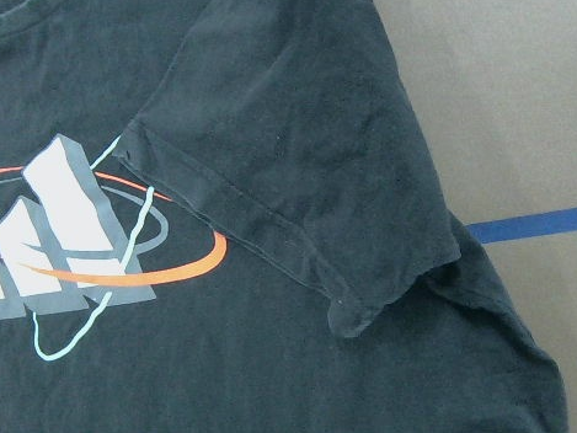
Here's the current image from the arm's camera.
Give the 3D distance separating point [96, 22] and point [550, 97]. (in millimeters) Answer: Estimated: 272 millimeters.
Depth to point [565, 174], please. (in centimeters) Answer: Roughly 24.5 centimeters.
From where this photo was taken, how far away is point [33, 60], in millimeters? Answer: Around 387 millimeters.
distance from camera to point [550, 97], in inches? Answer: 9.8 inches from the camera.
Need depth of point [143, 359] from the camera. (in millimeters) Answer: About 336 millimeters.
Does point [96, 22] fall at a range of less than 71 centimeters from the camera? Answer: Yes
